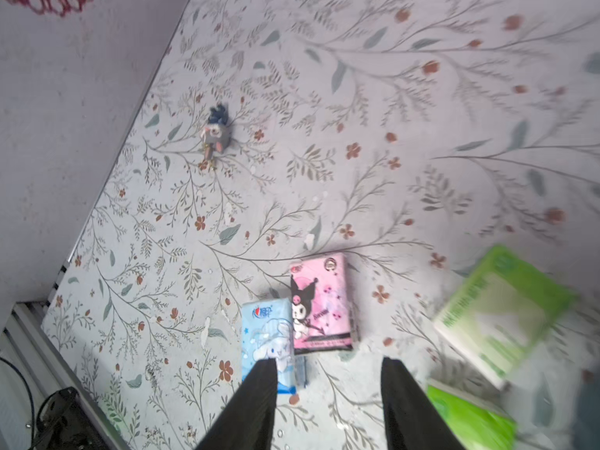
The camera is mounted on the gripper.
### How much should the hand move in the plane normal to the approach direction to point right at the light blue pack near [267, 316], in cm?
In the tool frame, pointing the fingers straight at the light blue pack near [267, 316] calls for a shift of 5.6 centimeters to the left and 8.6 centimeters down.

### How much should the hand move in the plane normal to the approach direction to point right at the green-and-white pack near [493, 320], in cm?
Shift 10.8 centimeters to the right and 4.0 centimeters down.

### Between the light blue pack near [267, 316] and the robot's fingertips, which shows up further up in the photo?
The light blue pack near [267, 316] is further up in the photo.

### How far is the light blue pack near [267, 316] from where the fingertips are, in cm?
It's 15.4 centimeters.

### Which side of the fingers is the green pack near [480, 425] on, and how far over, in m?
Should be 0.094 meters to the right.

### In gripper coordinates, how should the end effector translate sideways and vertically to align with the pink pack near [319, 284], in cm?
The alignment correction needed for the pink pack near [319, 284] in the gripper frame is 0.8 centimeters to the left and 5.2 centimeters down.

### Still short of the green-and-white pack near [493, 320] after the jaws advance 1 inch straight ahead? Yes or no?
yes

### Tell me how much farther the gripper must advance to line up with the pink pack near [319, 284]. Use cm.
Approx. 11.7 centimeters.

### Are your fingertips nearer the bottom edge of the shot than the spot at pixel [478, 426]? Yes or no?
No.

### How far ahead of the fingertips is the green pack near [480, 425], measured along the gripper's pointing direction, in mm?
It's 32 millimeters.

